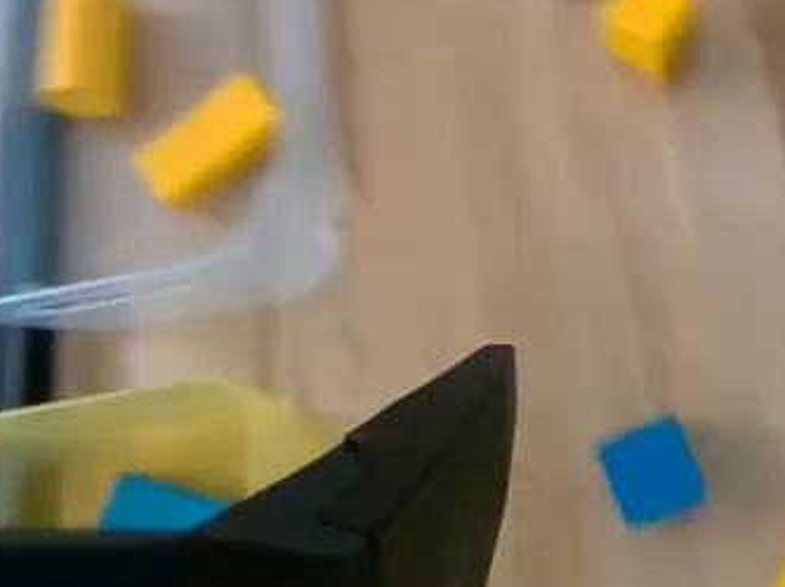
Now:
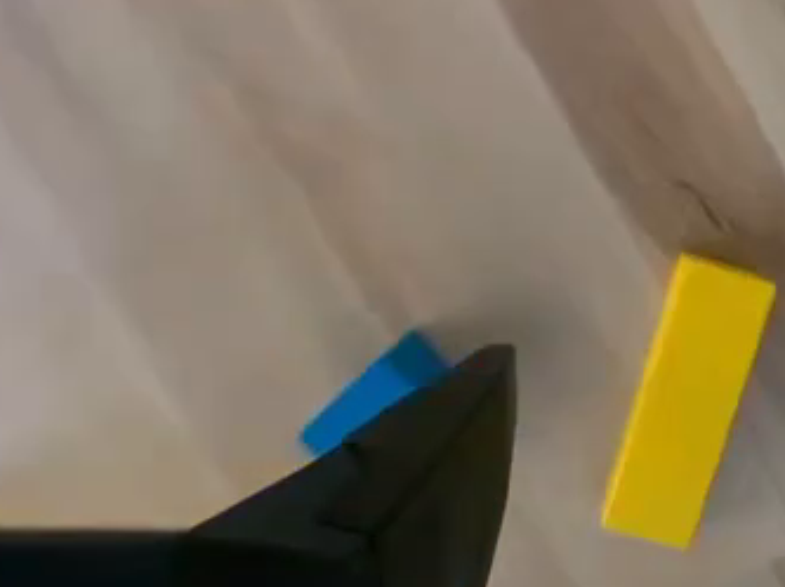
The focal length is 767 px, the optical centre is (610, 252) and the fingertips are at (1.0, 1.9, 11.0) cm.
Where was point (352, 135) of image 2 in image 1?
[681, 284]
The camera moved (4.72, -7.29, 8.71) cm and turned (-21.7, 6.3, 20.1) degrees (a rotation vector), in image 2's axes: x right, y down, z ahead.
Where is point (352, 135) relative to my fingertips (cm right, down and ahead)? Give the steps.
Same point in image 1: (681, 284)
Lens distortion: small
Without the rotation = (681, 284) rotated by (21.7, -6.3, -20.1) degrees = (553, -24)
Parallax in x = 553 − 352 = 201 px
Pixels from centre = 553 − 610 = -57 px
Depth = (focal length × move right − pixels from centre × move ahead) / parallax = (767 × 4.72 − (-57) × 8.71) / 201 = (3620.24 − (-496.47)) / 201 = 4116.71 / 201 = 20.5 cm
Right of the camera = (x − centre x) × depth / focal length = (352 − 610) × 20.5 / 767 = -6.9 cm
Down from the camera = (y − centre y) × depth / focal length = (135 − 252) × 20.5 / 767 = -3.1 cm
Offset = (right, down, depth) − fingertips = (-6.9, -3.1, 20.5) − (1.0, 1.9, 11.0) = (-7.9, -5.0, 9.5) cm
Between the fingers? no
